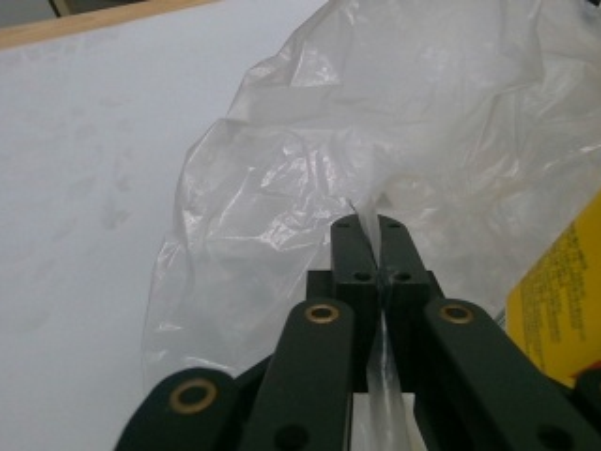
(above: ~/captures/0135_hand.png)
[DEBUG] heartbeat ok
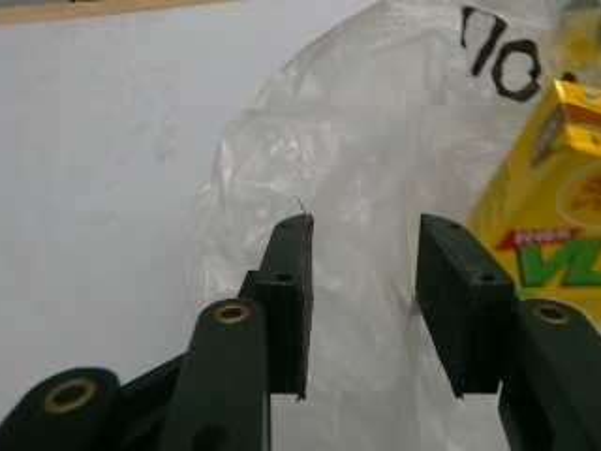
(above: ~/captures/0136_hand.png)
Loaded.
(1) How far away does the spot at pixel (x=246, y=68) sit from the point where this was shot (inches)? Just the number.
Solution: 12.4
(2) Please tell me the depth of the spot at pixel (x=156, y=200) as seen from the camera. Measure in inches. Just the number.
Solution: 9.0
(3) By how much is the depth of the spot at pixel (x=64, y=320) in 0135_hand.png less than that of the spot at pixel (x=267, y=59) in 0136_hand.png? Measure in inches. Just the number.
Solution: 6.1
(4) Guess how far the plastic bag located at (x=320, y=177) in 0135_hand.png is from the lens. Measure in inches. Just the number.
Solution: 7.2
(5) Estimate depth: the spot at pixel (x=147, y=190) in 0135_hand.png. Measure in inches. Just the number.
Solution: 8.3
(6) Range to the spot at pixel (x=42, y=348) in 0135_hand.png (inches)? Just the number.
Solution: 6.4
